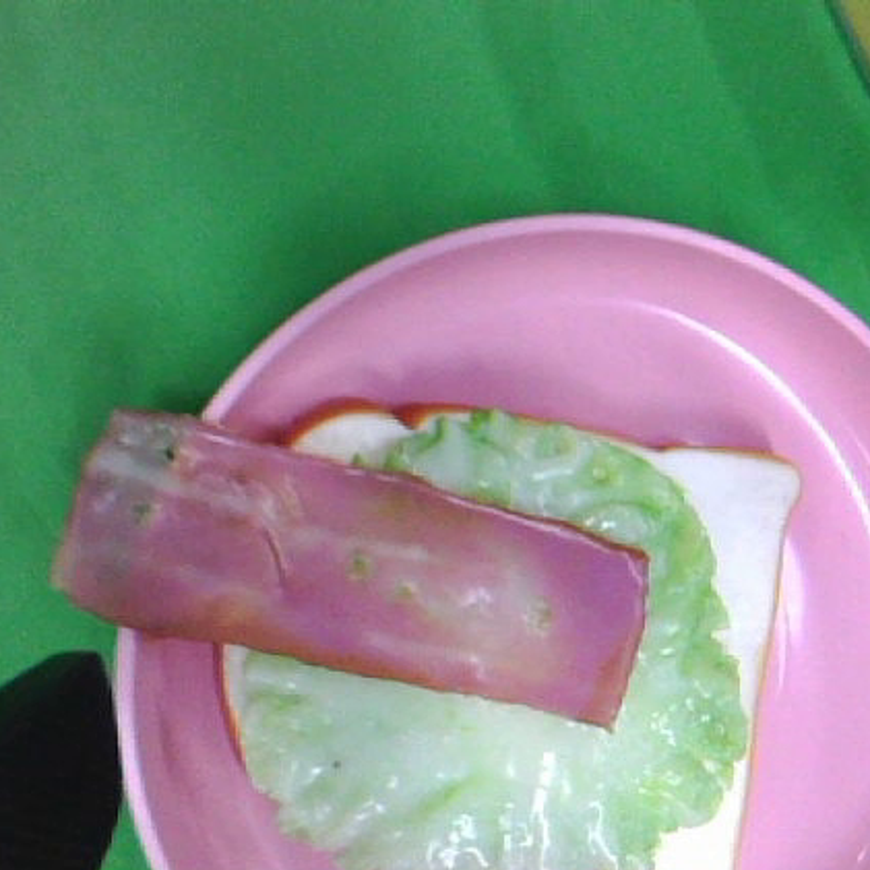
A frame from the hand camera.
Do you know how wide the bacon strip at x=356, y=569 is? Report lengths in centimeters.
4.2 centimeters wide.
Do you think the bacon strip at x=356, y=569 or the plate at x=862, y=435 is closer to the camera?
Going with the bacon strip.
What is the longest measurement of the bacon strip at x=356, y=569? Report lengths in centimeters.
Looks like 12.4 centimeters.
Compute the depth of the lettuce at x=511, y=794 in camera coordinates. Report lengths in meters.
0.232 meters from the camera.
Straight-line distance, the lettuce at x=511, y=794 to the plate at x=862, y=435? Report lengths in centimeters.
Approximately 12.5 centimeters.
